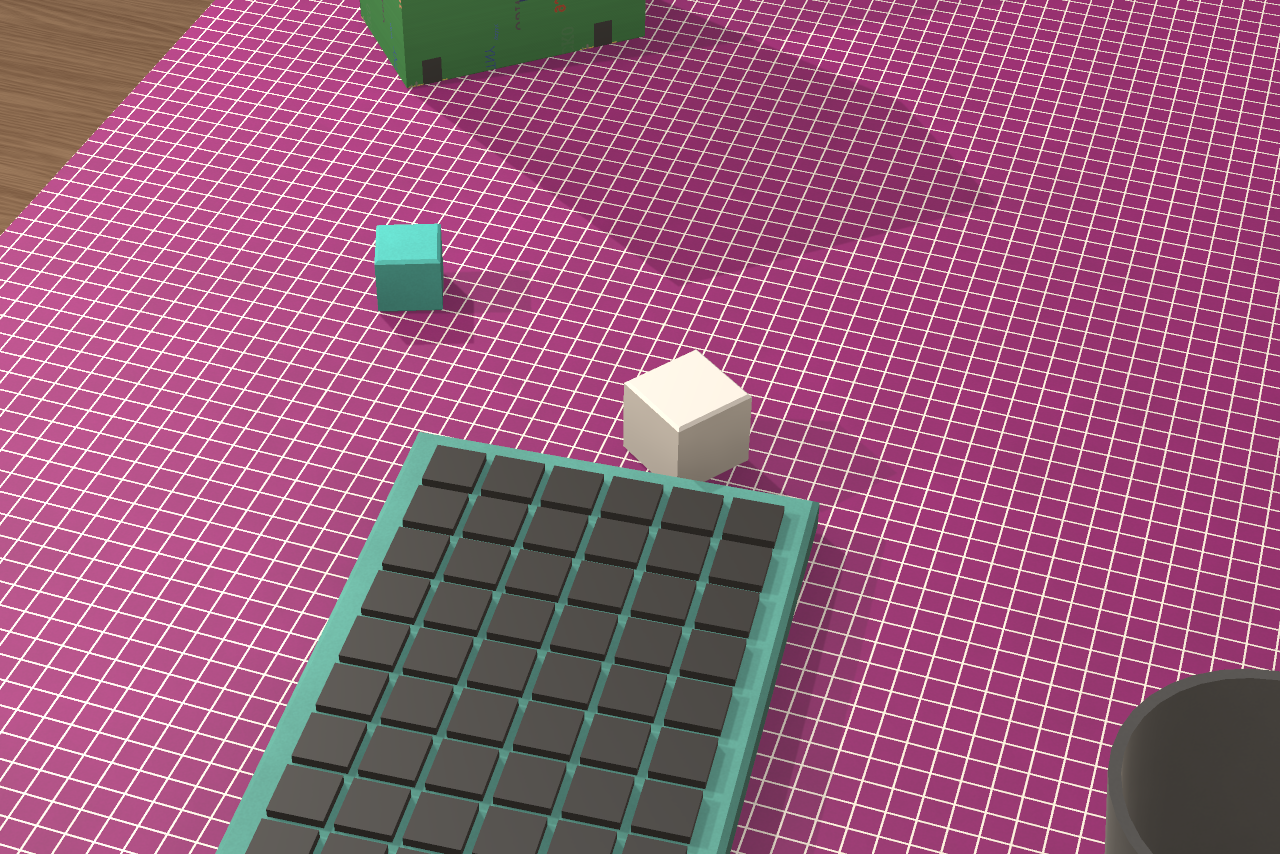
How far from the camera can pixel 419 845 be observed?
1.903ft

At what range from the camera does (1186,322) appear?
2.533 feet

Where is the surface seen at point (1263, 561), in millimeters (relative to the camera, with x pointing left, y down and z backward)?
(-193, 42, -684)

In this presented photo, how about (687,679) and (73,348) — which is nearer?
(687,679)

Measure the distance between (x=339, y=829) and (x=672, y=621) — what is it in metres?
0.117

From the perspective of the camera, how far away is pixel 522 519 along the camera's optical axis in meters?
0.670

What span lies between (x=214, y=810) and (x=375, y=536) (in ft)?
0.333

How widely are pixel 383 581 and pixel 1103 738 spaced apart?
0.698 ft

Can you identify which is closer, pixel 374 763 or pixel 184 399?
pixel 374 763

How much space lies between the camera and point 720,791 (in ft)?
1.956

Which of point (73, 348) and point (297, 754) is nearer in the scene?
point (297, 754)

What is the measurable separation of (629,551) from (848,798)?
0.101 m

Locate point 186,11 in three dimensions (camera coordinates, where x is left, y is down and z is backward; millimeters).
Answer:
(491, -450, -2393)

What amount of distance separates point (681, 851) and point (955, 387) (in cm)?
22.9

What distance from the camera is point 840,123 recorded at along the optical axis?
0.862m

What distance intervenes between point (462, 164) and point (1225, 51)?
31.9 centimetres

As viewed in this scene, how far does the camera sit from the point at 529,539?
663mm

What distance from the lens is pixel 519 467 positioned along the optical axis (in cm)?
68.7

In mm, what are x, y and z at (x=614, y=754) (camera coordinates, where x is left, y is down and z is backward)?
(7, 89, -602)

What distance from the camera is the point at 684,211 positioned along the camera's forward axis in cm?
81.7

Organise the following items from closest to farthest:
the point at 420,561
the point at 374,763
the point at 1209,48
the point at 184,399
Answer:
the point at 374,763
the point at 420,561
the point at 184,399
the point at 1209,48

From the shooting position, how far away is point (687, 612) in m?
0.643

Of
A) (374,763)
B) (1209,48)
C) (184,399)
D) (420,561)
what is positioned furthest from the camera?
(1209,48)
